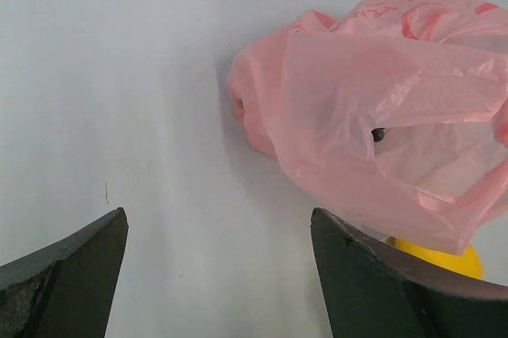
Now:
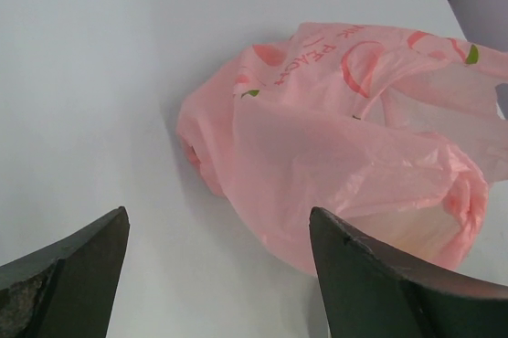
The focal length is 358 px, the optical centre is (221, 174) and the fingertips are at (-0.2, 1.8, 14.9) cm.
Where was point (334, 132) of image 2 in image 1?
[385, 49]
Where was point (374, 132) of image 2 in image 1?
[426, 45]
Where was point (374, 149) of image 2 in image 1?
[424, 59]
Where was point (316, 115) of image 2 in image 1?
[369, 38]
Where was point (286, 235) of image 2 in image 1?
[321, 161]
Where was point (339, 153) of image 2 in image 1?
[386, 68]
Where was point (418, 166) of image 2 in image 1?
[470, 76]
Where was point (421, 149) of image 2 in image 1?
[476, 59]
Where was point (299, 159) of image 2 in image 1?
[344, 84]
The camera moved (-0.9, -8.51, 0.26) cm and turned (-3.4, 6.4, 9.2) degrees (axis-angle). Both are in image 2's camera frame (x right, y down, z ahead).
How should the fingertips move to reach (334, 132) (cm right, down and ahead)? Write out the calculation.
Same point in image 1: (385, 49)
Lens distortion: small
Corrected for the turn = (385, 49) rotated by (3.4, -6.4, -9.2) degrees = (319, 9)
Shift in y = 9 - 132 = -123 px
Pixels from centre = 9 - 174 = -165 px
Depth = (focal length * move down - pixels from centre * move ahead) / shift = (358 * (-8.51) - (-165) * 0.26) / (-123) = (-3046.58 - (-42.9)) / (-123) = -3003.68 / (-123) = 24.4 cm
Right of the camera = (x - centre x) * depth / focal length = (334 - 221) * 24.4 / 358 = 7.7 cm
Down from the camera = (y - centre y) * depth / focal length = (132 - 174) * 24.4 / 358 = -2.9 cm
From the fingertips = (right, down, depth) - fingertips = (7.7, -2.9, 24.4) - (-0.2, 1.8, 14.9) = (7.9, -4.7, 9.5) cm
Is that point where the fingertips would close? no
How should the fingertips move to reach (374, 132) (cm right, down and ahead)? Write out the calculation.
Same point in image 1: (426, 45)
Lens distortion: small
Corrected for the turn = (426, 45) rotated by (3.4, -6.4, -9.2) degrees = (357, 1)
Shift in y = 1 - 132 = -131 px
Pixels from centre = 1 - 174 = -173 px
Depth = (focal length * move down - pixels from centre * move ahead) / shift = (358 * (-8.51) - (-173) * 0.26) / (-131) = (-3046.58 - (-44.98)) / (-131) = -3001.6 / (-131) = 22.9 cm
Right of the camera = (x - centre x) * depth / focal length = (374 - 221) * 22.9 / 358 = 9.8 cm
Down from the camera = (y - centre y) * depth / focal length = (132 - 174) * 22.9 / 358 = -2.7 cm
From the fingertips = (right, down, depth) - fingertips = (9.8, -2.7, 22.9) - (-0.2, 1.8, 14.9) = (10.0, -4.5, 8.0) cm
Is that point where the fingertips would close? no
